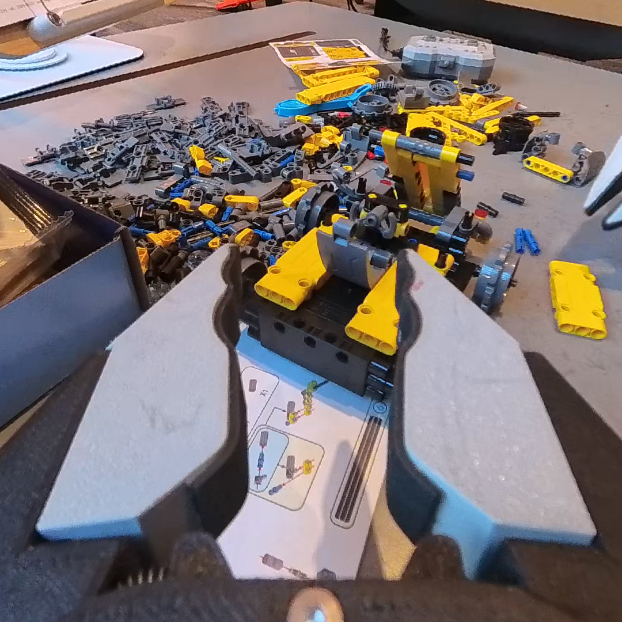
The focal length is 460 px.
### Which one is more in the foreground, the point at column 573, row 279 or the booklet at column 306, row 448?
booklet at column 306, row 448

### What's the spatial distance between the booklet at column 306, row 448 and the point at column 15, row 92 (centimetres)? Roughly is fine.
49

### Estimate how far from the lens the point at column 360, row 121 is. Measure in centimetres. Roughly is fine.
43

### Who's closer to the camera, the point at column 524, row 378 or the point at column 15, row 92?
point at column 524, row 378

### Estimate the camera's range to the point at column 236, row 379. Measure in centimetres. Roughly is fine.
9

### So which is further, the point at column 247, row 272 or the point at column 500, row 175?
point at column 500, row 175

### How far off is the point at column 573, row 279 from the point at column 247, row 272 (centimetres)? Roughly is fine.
19

